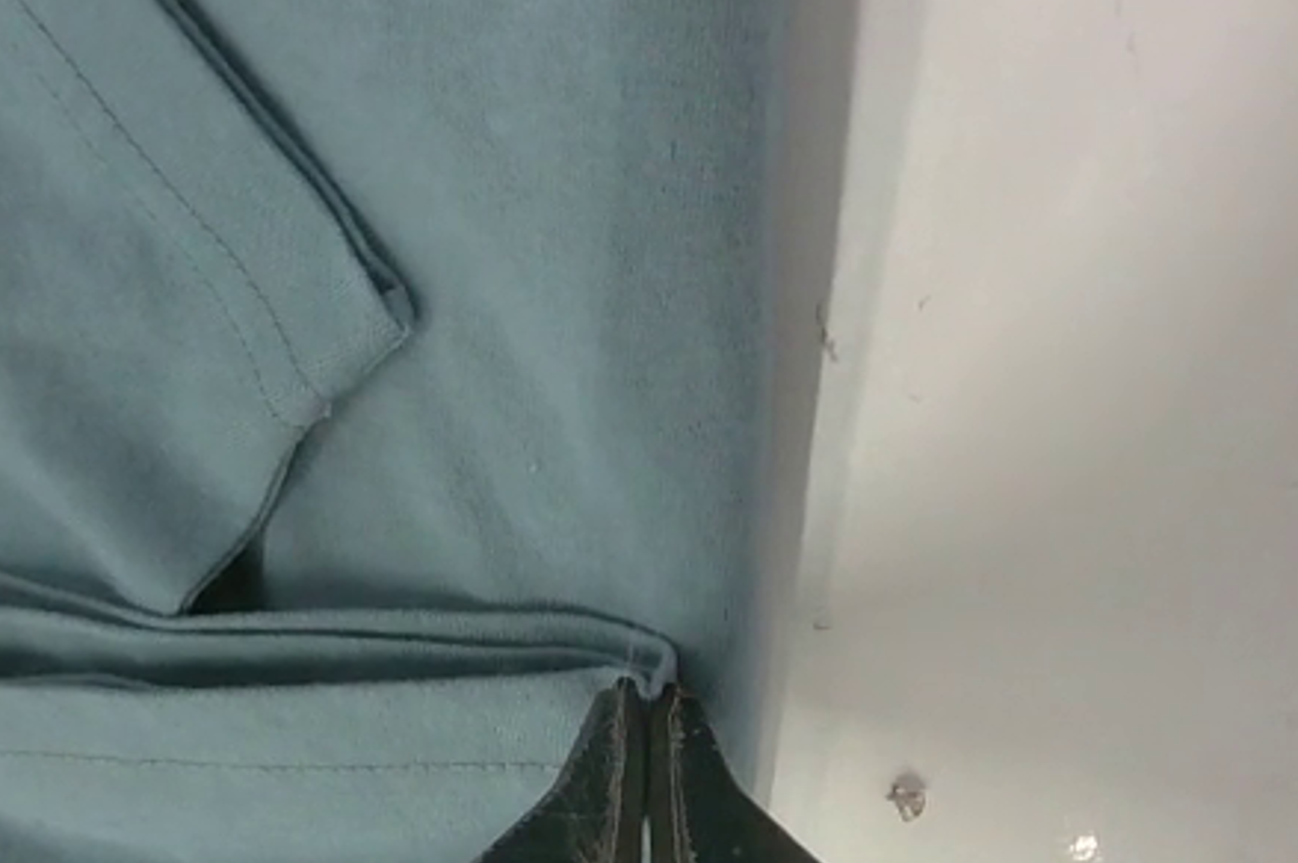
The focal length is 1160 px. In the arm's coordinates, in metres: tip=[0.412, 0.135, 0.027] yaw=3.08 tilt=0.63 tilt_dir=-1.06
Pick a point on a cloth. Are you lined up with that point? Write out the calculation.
Cloth: at (246, 332)
Going straight down, the gripper lands at: (674, 697)
Error right in the picture ≈ -0.062 m
Error up in the picture ≈ 0.046 m
Picture right, in the arm's axes = (cos(yaw), sin(yaw)) = (cos(3.08), sin(3.08)) = (-0.998, 0.062)
Picture up, in the arm's axes = (-sin(yaw), cos(yaw)) = (-0.062, -0.998)
Move = error right × picture right + error up × picture up = -0.062 × (-0.998, 0.062) + 0.046 × (-0.062, -0.998) = (0.059, -0.050) m
Goal = tip + move = (0.412, 0.135) + (0.059, -0.050) = (0.471, 0.085) m
Length of the move = √(0.059² + (-0.050)²) = 0.077 m
Lined up (within 0.02 m)? 0.077 ≥ 0.02, so no
